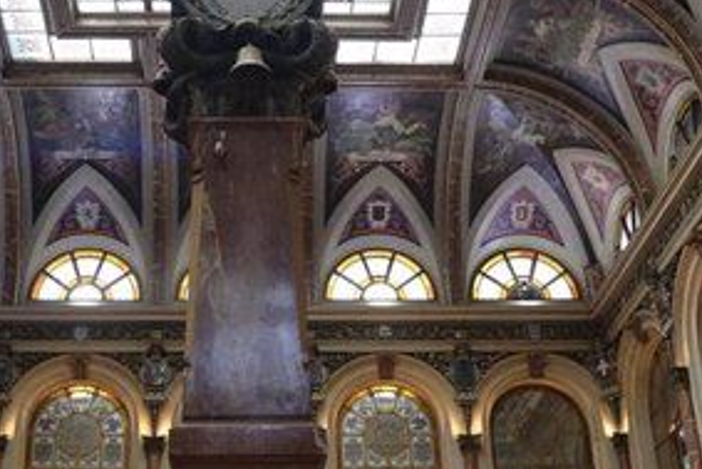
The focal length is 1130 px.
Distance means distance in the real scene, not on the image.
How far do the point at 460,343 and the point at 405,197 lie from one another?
11.6 feet

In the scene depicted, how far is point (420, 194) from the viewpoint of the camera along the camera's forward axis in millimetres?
25317

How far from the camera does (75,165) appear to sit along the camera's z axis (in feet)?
80.3

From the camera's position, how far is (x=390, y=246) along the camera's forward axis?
25.5m

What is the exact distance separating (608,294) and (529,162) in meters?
3.34

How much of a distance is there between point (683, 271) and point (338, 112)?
26.5 ft

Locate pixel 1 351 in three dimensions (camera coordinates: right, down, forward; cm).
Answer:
(-729, 243, 2297)

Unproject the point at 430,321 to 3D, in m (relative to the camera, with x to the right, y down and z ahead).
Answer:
(1.65, 1.84, 24.21)

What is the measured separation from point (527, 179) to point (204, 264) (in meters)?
19.1

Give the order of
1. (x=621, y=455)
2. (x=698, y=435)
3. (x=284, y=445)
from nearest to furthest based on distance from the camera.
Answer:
1. (x=284, y=445)
2. (x=698, y=435)
3. (x=621, y=455)

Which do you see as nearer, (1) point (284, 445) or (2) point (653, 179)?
(1) point (284, 445)

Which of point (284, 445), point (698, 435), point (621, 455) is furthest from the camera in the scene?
point (621, 455)

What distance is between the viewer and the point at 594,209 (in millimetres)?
24177

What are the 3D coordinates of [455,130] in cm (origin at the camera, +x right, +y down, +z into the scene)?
(216, -219, 2399)

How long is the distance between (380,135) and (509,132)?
2723 mm

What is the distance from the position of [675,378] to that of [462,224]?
6502mm

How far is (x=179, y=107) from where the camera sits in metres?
6.96

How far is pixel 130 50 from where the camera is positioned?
71.9 ft

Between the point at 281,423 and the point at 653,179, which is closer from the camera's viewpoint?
the point at 281,423

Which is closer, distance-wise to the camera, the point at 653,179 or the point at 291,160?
the point at 291,160

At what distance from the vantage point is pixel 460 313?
79.5ft

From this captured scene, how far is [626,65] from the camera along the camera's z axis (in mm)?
21068

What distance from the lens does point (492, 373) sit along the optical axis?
2398cm
